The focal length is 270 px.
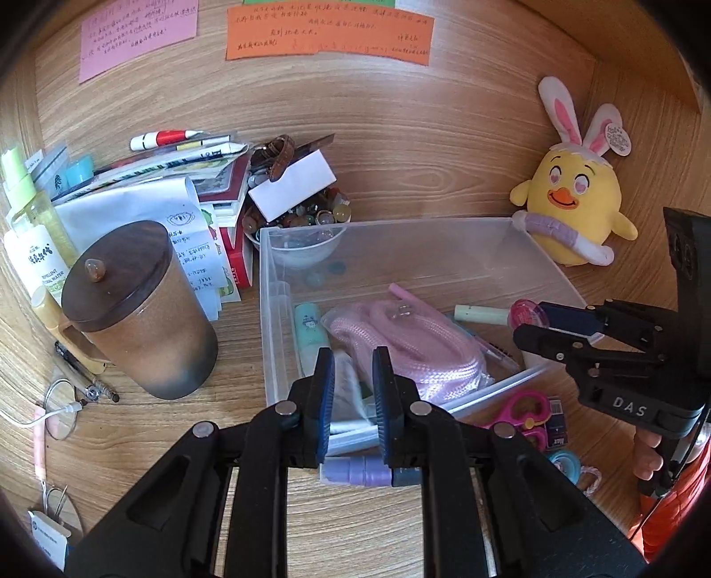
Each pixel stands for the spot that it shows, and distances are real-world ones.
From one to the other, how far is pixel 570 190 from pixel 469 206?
0.163 metres

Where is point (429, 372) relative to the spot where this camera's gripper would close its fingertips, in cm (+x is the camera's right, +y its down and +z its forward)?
(4.3, 1.3, 1.5)

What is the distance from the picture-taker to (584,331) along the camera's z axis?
145 millimetres

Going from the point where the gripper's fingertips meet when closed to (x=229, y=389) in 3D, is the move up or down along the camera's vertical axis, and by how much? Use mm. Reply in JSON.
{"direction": "down", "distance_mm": 46}

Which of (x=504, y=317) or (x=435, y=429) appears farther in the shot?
(x=504, y=317)

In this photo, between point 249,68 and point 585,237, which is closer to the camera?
point 249,68

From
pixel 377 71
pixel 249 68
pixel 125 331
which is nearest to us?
pixel 125 331

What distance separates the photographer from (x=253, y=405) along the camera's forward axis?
0.184 m

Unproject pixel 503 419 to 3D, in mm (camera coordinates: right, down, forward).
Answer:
(116, 103, 173)

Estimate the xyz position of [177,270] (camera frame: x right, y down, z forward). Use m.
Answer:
(-0.111, -0.010, 0.145)

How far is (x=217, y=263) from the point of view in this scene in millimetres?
213

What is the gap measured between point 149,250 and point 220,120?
17.5cm

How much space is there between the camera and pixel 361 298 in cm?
26.3

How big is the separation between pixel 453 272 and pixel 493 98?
240 mm

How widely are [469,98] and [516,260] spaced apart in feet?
0.676

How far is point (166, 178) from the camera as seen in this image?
0.124 metres

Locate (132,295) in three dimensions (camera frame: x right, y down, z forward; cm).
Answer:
(-11.4, 0.4, 10.5)

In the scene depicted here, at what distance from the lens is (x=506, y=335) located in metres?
0.241

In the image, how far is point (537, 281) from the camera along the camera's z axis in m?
0.233

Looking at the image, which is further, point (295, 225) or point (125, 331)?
point (295, 225)

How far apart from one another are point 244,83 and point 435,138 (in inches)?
8.99

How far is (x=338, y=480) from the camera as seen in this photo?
0.464ft

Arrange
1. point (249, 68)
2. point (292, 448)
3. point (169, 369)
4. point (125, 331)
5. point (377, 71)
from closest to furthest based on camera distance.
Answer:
point (292, 448), point (125, 331), point (169, 369), point (249, 68), point (377, 71)

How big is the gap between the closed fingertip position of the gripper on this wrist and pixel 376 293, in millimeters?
142

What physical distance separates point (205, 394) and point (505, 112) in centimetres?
46.7

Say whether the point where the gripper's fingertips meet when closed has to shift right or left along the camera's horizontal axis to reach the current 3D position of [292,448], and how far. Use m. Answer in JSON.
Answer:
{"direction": "left", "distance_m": 0.017}

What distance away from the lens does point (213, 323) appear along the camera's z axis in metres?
0.231
